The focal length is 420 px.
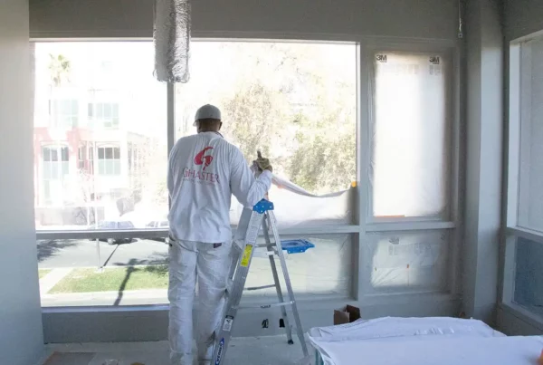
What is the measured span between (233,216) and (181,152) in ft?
2.64

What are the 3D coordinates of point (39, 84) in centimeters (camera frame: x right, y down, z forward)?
(-168, -71, 307)

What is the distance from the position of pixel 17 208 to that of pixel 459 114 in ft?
10.5

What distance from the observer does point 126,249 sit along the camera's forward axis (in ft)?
10.4

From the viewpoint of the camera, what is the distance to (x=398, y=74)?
331 centimetres

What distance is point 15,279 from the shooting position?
253cm

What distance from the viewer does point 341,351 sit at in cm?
160

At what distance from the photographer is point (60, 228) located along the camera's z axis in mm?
3111

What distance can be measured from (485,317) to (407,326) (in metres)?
1.65

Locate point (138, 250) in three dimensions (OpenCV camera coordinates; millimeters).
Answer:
(-1003, 510, 3178)

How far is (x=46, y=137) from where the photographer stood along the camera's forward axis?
3.08 m

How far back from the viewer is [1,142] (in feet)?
7.88

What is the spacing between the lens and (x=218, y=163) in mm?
2557

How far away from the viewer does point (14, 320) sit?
2.52 meters

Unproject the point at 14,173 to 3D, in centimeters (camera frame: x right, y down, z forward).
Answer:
(-154, -5, 254)

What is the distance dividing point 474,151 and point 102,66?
285 centimetres

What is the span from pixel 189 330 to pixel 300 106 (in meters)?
1.76

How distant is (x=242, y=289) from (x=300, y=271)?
34.3 inches
